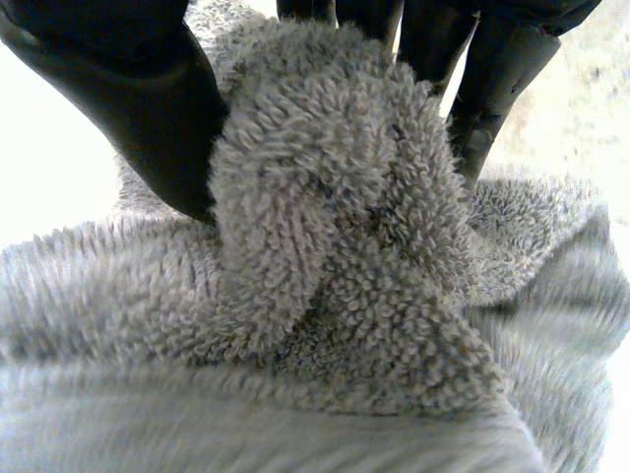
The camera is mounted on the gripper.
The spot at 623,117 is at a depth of 16.7 inches.
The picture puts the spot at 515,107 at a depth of 19.0 inches.
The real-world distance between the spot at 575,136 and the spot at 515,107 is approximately 3.0 inches.
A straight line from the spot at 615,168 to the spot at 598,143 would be 1.3 inches long.
